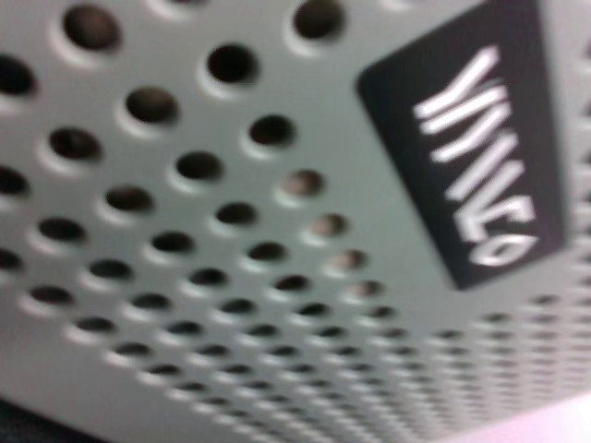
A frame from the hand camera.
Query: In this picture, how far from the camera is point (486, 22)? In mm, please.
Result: Depth: 63 millimetres.
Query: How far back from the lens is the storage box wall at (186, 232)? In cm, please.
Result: Roughly 7.7 centimetres from the viewpoint.
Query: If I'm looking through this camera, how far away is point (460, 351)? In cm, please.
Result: About 13.0 centimetres.
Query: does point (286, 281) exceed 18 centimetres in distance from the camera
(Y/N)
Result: N
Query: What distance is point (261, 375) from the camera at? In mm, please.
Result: Around 114 millimetres.
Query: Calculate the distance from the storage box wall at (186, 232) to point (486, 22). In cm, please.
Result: Just about 4.5 centimetres.
